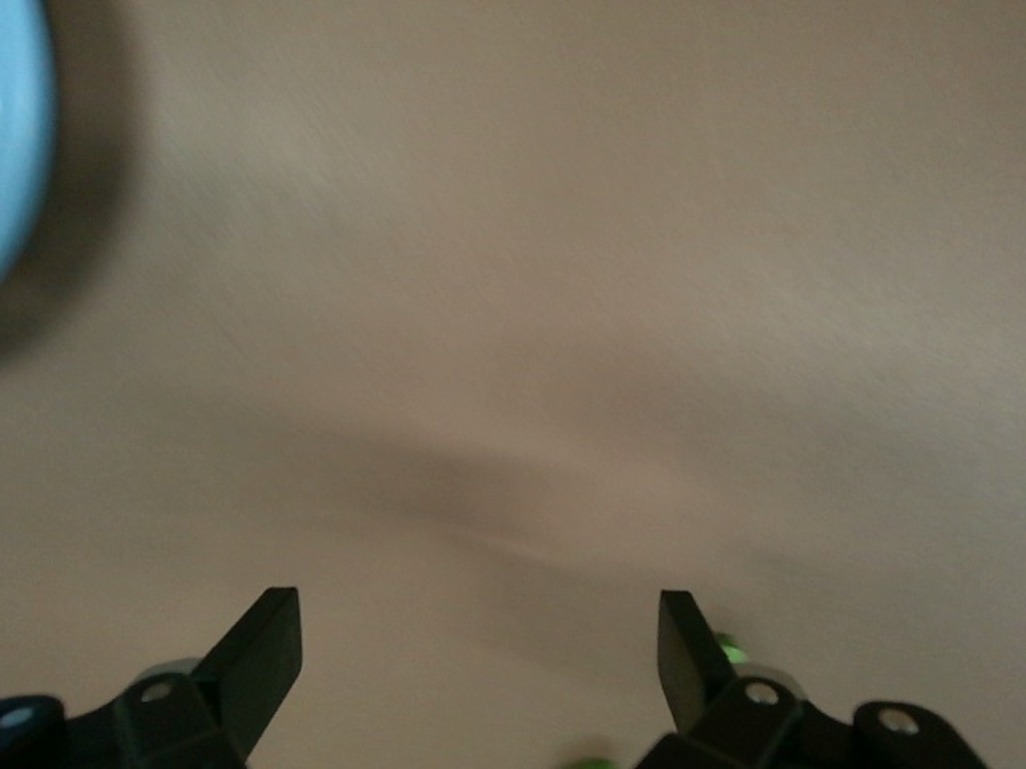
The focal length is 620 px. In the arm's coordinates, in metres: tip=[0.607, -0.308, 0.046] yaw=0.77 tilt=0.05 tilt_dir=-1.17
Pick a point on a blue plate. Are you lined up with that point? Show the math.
Blue plate: pixel (26, 52)
Spot straight below the gripper: (491, 549)
Error right in the picture ≈ -0.119 m
Error up in the picture ≈ 0.154 m
Picture right, in the arm's axes = (cos(yaw), sin(yaw)) = (cos(0.77), sin(0.77)) = (0.718, 0.696)
Picture up, in the arm's axes = (-sin(yaw), cos(yaw)) = (-0.696, 0.718)
Move = error right · picture right + error up · picture up = -0.119 · (0.718, 0.696) + 0.154 · (-0.696, 0.718) = (-0.193, 0.028) m
New position = tip + move = (0.607, -0.308) + (-0.193, 0.028) = (0.414, -0.280) m
Length of the move = √((-0.193)² + 0.028²) = 0.195 m
Lined up (within 0.02 m)? 0.195 ≥ 0.02, so no
